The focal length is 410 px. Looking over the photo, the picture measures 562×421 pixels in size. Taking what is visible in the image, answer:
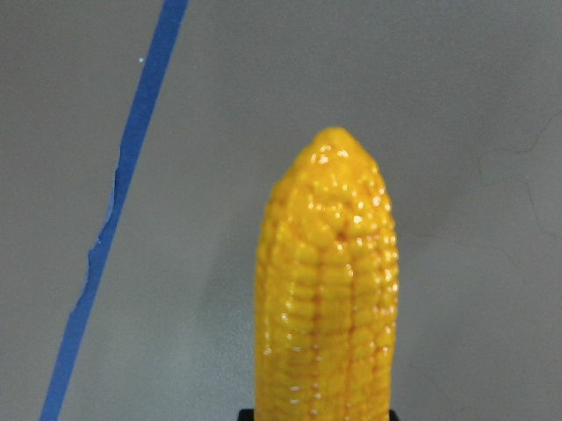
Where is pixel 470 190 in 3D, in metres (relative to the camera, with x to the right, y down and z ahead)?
(0.090, -0.009, 0.193)

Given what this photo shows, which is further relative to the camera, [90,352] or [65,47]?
[90,352]

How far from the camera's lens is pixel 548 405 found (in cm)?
22.0

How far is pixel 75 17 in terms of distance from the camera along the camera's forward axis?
17.9 centimetres

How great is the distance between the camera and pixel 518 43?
0.578 feet

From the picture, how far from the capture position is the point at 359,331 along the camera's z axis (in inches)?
4.78

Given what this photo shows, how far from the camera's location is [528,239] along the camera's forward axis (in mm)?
198

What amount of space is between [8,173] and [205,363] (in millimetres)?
140

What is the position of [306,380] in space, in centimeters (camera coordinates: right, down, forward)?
(0.7, 5.1, 12.0)

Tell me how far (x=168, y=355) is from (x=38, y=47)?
0.542ft

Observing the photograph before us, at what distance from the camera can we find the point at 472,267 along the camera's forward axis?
0.203m

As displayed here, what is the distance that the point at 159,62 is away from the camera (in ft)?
0.599

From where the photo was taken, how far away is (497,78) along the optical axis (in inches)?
7.09

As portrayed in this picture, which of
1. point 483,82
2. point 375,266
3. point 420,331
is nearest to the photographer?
point 375,266

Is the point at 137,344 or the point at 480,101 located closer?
the point at 480,101

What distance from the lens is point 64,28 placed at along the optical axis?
0.591ft

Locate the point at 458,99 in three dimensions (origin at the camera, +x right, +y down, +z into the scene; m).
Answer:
(0.080, -0.050, 0.183)

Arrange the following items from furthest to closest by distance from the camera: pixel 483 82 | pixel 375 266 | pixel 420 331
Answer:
pixel 420 331
pixel 483 82
pixel 375 266

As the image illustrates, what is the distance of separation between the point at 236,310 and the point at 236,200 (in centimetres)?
5.9

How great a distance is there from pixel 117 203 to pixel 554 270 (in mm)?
221

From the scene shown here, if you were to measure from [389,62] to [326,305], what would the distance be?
0.385 feet

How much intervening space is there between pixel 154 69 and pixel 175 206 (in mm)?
64

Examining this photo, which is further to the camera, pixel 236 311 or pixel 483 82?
pixel 236 311
